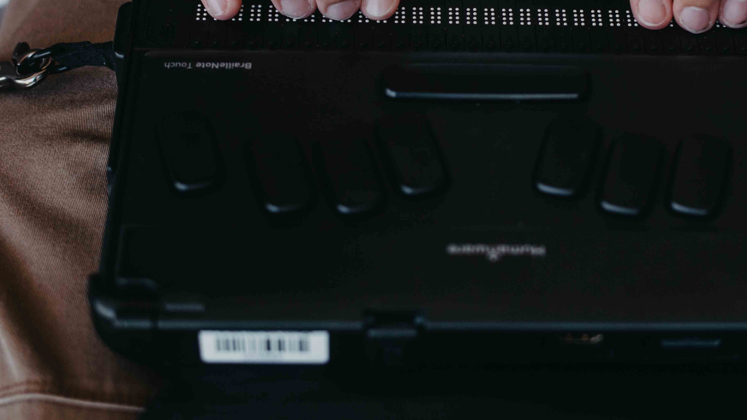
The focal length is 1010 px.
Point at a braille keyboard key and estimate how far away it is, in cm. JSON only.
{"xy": [632, 175], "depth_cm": 32.5}
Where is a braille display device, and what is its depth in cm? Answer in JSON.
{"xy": [482, 188], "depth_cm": 32.2}
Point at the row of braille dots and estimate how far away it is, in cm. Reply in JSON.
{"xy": [467, 13], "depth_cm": 36.2}
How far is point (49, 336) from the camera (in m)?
0.32
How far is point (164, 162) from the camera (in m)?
0.32
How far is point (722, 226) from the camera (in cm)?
32.0
